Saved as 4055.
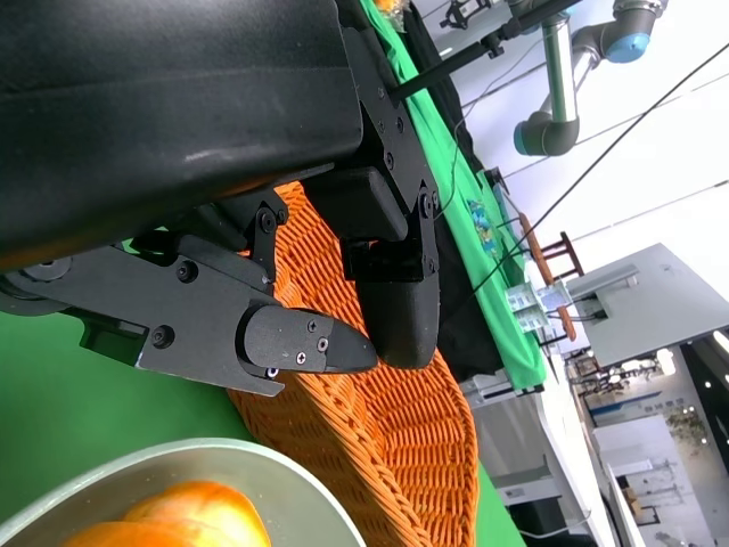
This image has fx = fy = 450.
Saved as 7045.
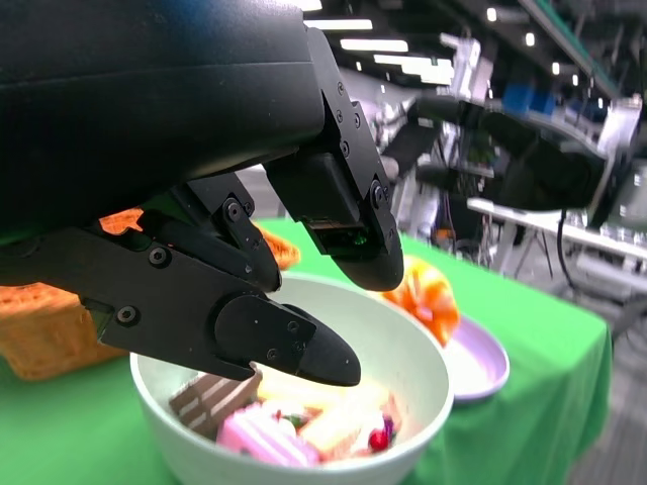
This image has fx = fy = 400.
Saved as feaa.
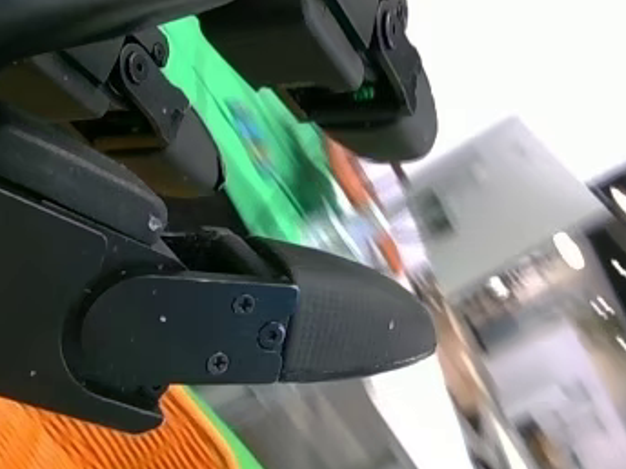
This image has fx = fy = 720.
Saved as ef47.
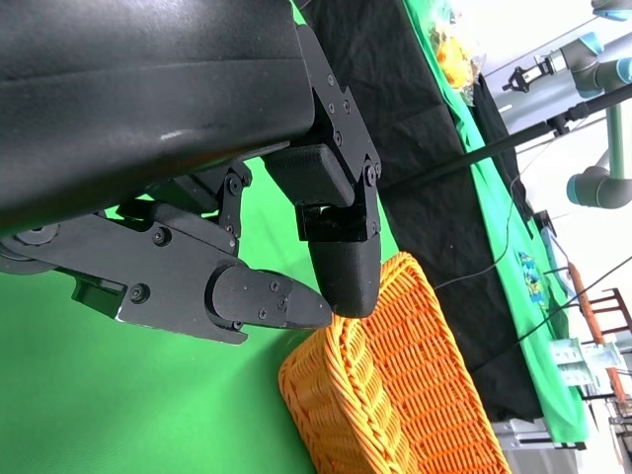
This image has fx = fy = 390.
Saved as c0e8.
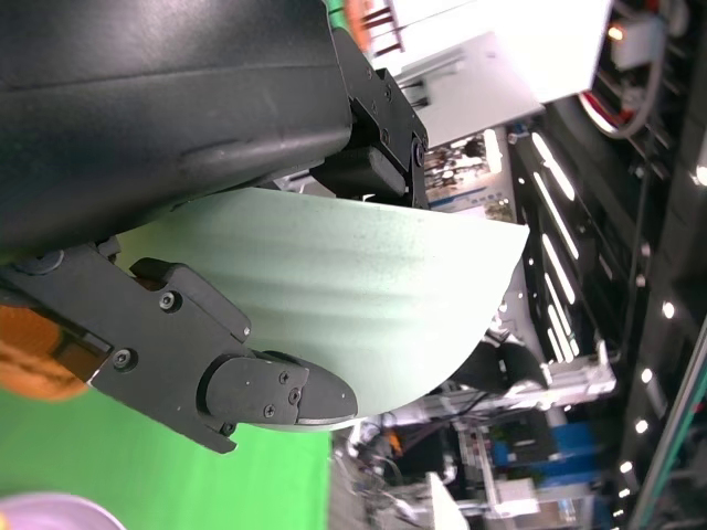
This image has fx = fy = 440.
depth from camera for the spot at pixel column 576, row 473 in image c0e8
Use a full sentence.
The spot at pixel column 576, row 473 in image c0e8 is at a depth of 5513 mm.

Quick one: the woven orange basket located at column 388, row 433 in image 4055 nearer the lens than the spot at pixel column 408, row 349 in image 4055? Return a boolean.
False

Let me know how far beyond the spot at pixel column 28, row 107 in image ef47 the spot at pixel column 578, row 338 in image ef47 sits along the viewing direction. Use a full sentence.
Along the optical axis, the spot at pixel column 578, row 338 in image ef47 is offset behind the spot at pixel column 28, row 107 in image ef47 by 779 mm.

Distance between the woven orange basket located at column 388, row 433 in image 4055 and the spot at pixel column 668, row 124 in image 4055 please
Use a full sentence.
The distance separating the woven orange basket located at column 388, row 433 in image 4055 and the spot at pixel column 668, row 124 in image 4055 is roughly 1862 mm.

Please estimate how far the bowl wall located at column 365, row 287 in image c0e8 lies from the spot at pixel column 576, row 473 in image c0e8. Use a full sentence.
Measured point to point, the bowl wall located at column 365, row 287 in image c0e8 and the spot at pixel column 576, row 473 in image c0e8 are 6627 mm apart.

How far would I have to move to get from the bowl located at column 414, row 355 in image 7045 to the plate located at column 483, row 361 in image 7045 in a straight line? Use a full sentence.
Going straight from the bowl located at column 414, row 355 in image 7045 to the plate located at column 483, row 361 in image 7045 covers 187 mm.

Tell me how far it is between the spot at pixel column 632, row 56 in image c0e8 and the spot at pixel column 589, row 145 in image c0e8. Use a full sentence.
The spot at pixel column 589, row 145 in image c0e8 lies at a distance from the spot at pixel column 632, row 56 in image c0e8 of about 1215 mm.

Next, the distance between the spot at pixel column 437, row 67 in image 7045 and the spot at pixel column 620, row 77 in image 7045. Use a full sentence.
Going straight from the spot at pixel column 437, row 67 in image 7045 to the spot at pixel column 620, row 77 in image 7045 covers 2647 mm.

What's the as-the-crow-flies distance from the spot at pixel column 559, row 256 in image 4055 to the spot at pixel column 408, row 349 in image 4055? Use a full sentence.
A straight line from the spot at pixel column 559, row 256 in image 4055 to the spot at pixel column 408, row 349 in image 4055 would be 1122 mm long.

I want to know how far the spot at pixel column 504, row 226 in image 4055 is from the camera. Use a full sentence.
The spot at pixel column 504, row 226 in image 4055 appears at a camera distance of 1304 mm.

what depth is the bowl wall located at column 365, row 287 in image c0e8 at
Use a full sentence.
The camera depth at the bowl wall located at column 365, row 287 in image c0e8 is 118 mm.

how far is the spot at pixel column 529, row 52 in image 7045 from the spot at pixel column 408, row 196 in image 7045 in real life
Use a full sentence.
Measured point to point, the spot at pixel column 408, row 196 in image 7045 and the spot at pixel column 529, row 52 in image 7045 are 4318 mm apart.

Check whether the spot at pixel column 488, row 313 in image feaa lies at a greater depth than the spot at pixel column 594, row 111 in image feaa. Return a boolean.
True

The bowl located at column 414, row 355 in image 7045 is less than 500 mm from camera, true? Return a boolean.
True

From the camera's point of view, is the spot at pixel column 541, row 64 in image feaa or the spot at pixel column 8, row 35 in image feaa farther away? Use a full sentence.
Of the spot at pixel column 8, row 35 in image feaa and the spot at pixel column 541, row 64 in image feaa, the more distant from the viewpoint is the spot at pixel column 541, row 64 in image feaa.

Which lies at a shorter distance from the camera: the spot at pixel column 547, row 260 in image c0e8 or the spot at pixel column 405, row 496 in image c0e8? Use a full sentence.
Of the spot at pixel column 547, row 260 in image c0e8 and the spot at pixel column 405, row 496 in image c0e8, nearest the camera position is the spot at pixel column 405, row 496 in image c0e8.

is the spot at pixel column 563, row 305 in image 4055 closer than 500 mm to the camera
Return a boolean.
False

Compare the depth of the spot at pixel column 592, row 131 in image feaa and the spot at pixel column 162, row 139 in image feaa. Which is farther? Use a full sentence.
Comparing how far the spot at pixel column 592, row 131 in image feaa and the spot at pixel column 162, row 139 in image feaa are from the camera, the farther is the spot at pixel column 592, row 131 in image feaa.

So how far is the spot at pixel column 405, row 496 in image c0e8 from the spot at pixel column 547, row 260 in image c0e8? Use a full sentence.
The segment joining the spot at pixel column 405, row 496 in image c0e8 and the spot at pixel column 547, row 260 in image c0e8 has a length of 3765 mm.

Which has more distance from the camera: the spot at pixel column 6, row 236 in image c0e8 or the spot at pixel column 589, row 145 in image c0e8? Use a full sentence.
Measured from the camera, the farther of the spot at pixel column 589, row 145 in image c0e8 and the spot at pixel column 6, row 236 in image c0e8 is the spot at pixel column 589, row 145 in image c0e8.

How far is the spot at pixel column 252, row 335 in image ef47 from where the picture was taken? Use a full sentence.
The spot at pixel column 252, row 335 in image ef47 lies at roughly 292 mm from the camera.

